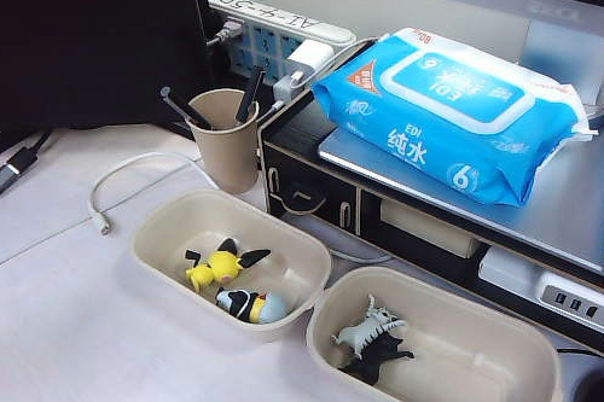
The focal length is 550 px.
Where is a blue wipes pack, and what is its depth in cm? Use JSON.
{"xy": [464, 115], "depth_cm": 42.6}
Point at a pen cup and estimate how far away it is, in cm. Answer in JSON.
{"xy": [228, 146], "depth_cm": 55.7}
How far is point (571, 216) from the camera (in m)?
0.414
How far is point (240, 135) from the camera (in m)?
0.552
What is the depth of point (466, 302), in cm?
45.0
